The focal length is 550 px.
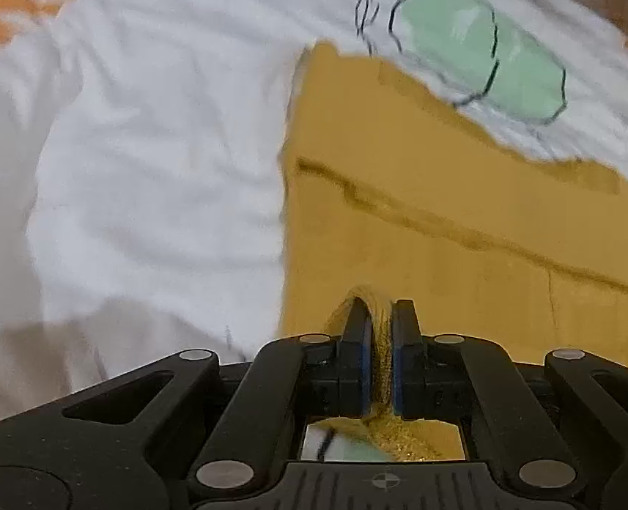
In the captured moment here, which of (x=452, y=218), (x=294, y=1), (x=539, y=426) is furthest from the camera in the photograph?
(x=294, y=1)

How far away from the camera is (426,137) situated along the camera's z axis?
0.428 metres

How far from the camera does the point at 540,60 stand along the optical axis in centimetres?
61.4

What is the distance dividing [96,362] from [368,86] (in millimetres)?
319

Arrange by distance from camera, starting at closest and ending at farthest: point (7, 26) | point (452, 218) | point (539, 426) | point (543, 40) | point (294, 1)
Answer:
point (539, 426)
point (7, 26)
point (452, 218)
point (294, 1)
point (543, 40)

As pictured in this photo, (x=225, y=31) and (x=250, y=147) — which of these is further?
(x=225, y=31)

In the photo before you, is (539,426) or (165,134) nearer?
(539,426)

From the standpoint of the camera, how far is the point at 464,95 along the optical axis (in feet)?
1.660

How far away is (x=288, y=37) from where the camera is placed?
0.448 metres

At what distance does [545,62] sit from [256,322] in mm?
544

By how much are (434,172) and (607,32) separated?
2.390 feet

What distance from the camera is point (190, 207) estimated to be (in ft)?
0.983

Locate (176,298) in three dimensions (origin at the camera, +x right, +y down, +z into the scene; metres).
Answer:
(-0.067, 0.022, 0.261)

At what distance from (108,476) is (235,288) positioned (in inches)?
8.56

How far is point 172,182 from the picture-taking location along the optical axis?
304 mm

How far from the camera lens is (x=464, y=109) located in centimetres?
49.1

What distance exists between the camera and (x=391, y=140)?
1.333ft

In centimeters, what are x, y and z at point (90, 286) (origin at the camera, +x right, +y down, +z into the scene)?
(-10.6, 1.7, 24.3)

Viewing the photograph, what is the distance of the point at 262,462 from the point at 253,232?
24.6 cm

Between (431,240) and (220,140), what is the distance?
15.3 cm

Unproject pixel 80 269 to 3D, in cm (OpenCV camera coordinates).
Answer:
(-11.2, 0.9, 24.5)

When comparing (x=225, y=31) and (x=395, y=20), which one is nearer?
(x=225, y=31)

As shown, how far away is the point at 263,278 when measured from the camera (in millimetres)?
291
